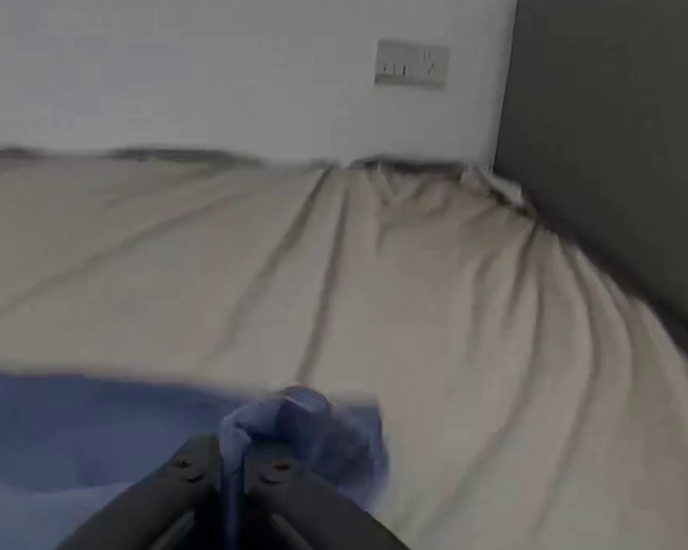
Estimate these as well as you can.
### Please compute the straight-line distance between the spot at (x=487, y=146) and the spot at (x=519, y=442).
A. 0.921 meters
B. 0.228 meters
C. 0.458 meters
A

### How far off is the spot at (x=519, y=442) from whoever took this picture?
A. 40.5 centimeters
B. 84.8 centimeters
A

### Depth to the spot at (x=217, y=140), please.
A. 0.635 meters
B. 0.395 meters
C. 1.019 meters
C

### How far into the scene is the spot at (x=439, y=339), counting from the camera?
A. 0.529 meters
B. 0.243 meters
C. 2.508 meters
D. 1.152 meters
A

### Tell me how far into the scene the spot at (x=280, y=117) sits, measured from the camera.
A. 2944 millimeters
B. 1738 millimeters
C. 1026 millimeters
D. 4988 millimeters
C

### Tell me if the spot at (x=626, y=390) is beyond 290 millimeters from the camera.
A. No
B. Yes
B

